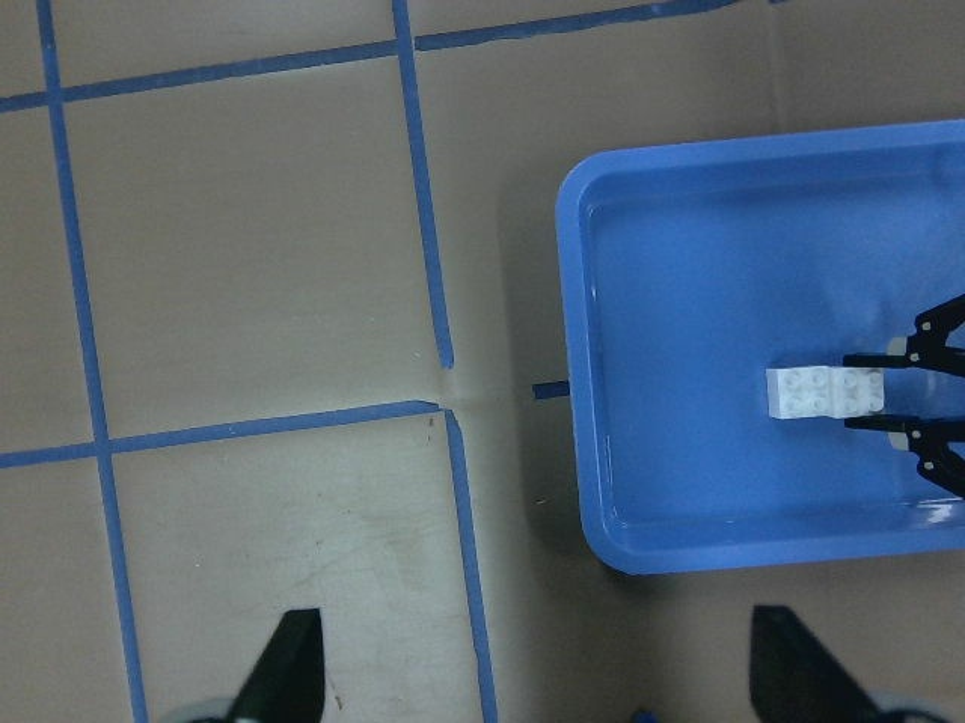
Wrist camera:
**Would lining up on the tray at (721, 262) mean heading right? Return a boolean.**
True

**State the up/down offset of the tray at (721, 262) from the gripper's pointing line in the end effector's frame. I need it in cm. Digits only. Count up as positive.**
+9.2

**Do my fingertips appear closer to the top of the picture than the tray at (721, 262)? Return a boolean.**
False

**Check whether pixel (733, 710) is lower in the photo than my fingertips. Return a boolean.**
True

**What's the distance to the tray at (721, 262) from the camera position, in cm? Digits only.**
46.1

